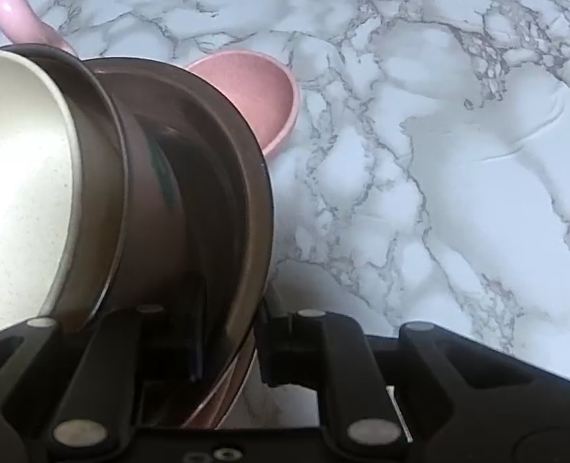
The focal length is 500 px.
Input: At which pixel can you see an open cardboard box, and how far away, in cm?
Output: No open cardboard box visible
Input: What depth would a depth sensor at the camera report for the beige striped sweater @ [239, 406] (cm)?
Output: Not in this picture
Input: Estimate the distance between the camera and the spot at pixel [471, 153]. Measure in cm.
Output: 25.6
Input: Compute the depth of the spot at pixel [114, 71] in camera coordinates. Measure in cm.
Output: 16.0
